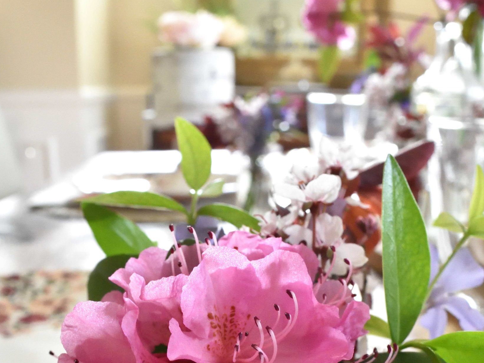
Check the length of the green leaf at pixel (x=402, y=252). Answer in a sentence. End to end, the green leaf at pixel (x=402, y=252) spans about 0.074 meters.
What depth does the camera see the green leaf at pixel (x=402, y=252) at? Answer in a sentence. From the lens, the green leaf at pixel (x=402, y=252) is about 0.433 meters away.
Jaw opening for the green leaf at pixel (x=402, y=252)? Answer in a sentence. The span of the green leaf at pixel (x=402, y=252) from edge to edge is 0.019 meters.
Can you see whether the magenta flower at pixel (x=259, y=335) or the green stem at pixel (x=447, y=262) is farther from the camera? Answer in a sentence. Between the magenta flower at pixel (x=259, y=335) and the green stem at pixel (x=447, y=262), the one lying at greater depth is the green stem.
